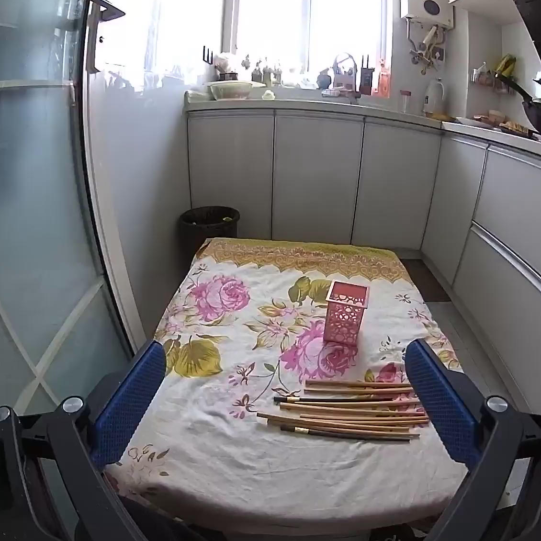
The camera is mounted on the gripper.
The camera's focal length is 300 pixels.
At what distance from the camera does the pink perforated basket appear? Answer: 54.6 centimeters
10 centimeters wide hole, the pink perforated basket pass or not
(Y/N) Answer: Y
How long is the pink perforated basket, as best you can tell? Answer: 11.9 centimeters
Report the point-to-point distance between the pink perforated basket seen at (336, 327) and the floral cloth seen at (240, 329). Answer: 19.3 centimeters
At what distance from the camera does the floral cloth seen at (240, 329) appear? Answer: 58.6 centimeters
